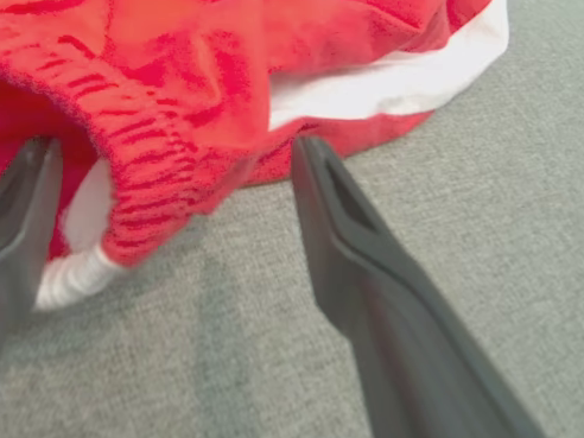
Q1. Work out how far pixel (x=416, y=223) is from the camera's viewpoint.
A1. 18.3 cm

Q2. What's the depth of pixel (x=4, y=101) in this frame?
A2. 10.6 cm

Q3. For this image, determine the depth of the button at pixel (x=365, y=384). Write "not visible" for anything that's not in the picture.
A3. not visible

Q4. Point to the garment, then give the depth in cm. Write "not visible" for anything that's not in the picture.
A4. (x=134, y=213), 8.9 cm

